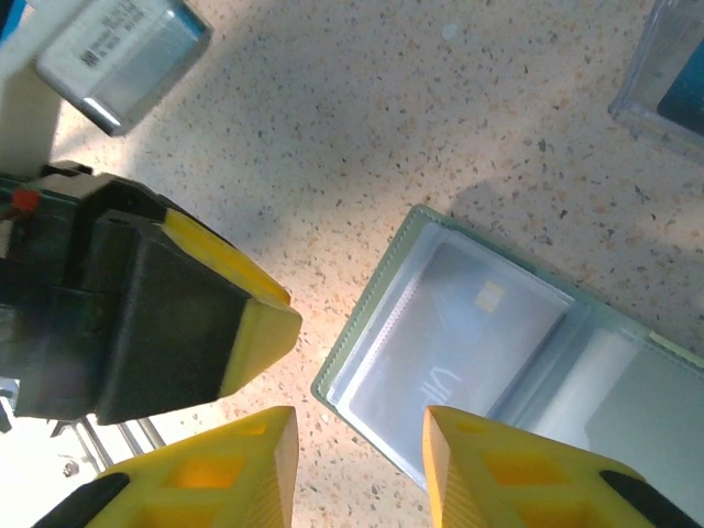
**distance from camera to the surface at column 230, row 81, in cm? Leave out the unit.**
27.0

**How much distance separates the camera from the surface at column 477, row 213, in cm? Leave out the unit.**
18.3

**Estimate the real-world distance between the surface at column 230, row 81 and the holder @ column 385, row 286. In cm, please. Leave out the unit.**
17.4

